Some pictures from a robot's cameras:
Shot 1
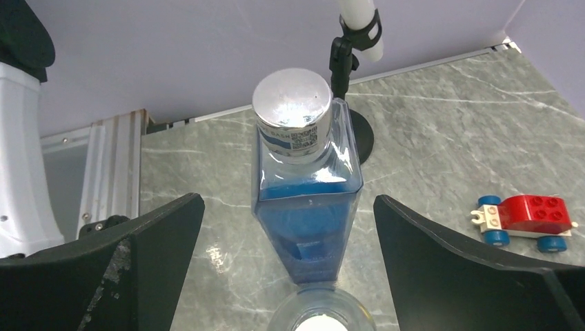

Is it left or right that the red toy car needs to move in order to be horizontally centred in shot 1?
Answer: Left.
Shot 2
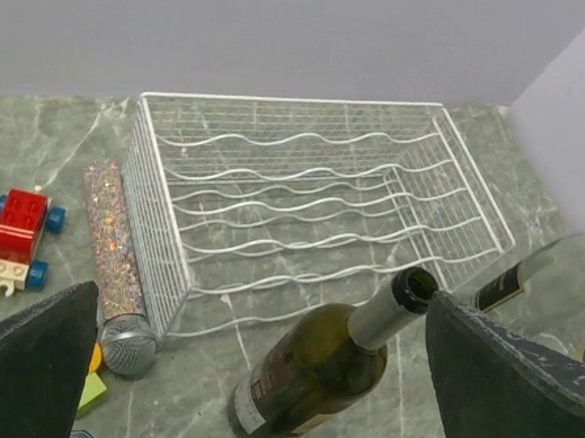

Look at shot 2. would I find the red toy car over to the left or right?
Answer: Left.
